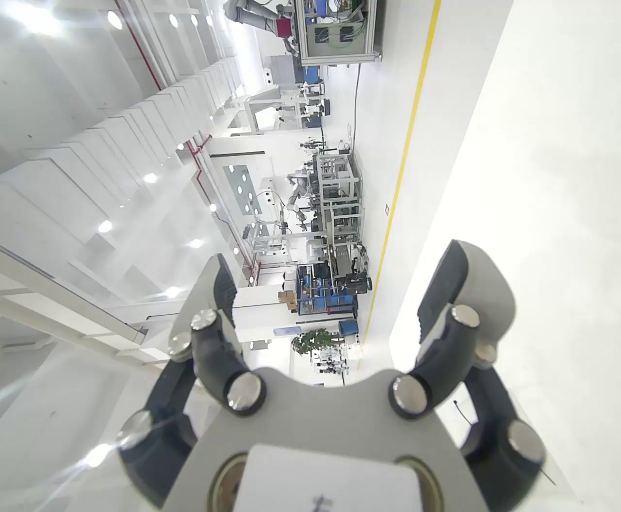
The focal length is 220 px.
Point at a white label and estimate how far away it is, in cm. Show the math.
Pixel: (281, 479)
Edges: (242, 478), (417, 478)
Size in the image = 417 - 242 = 175 px
Real size ≈ 3.4 cm
Distance from the camera = focal length × real size / size in the image = 220 × 3.4 / 175 = 4.3 cm
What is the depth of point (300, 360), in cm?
671.4
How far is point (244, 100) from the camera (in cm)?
616.1
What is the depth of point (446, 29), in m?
1.337
